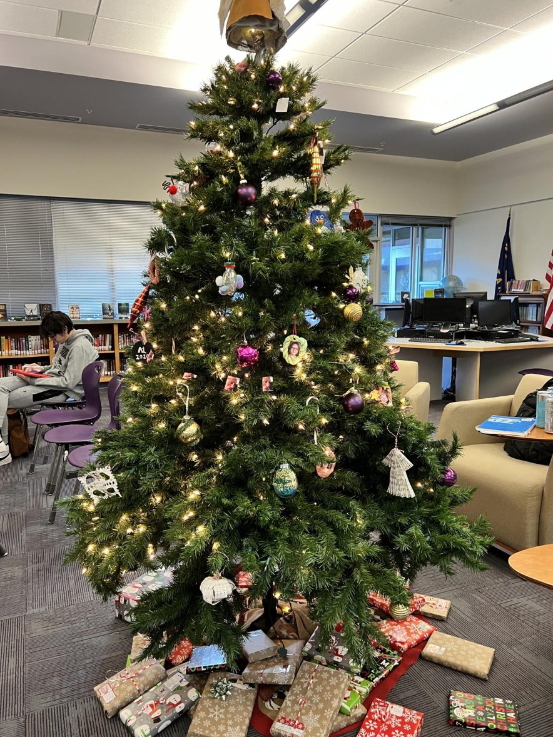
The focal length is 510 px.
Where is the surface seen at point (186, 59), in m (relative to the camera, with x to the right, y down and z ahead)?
(-0.92, -3.14, 5.22)

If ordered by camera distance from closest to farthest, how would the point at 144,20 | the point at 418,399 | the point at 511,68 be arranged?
the point at 418,399, the point at 144,20, the point at 511,68

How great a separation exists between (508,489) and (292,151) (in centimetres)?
181

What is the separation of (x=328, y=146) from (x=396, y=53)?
4.17 metres

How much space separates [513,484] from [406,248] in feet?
24.5

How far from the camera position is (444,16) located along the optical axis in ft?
14.4

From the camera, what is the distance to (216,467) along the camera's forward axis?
1551 mm

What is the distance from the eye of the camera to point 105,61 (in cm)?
498

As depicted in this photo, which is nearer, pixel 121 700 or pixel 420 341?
pixel 121 700

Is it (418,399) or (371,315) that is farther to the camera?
(418,399)

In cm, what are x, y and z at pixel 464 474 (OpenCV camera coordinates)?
(97, 54, 263)

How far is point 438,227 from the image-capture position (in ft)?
30.8

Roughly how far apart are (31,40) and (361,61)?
318cm

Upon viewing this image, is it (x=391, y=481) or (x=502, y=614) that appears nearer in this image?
(x=391, y=481)

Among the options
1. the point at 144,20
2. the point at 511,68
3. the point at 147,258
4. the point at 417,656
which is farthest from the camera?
the point at 147,258

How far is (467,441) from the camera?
9.69 feet

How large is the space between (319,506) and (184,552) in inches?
17.4

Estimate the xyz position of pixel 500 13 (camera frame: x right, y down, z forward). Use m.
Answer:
(1.91, -3.04, 4.39)

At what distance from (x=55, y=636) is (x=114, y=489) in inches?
34.0

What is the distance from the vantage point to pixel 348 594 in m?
1.38

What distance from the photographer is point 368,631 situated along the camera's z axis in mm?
1395

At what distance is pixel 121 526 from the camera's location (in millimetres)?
1543

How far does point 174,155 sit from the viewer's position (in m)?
7.20
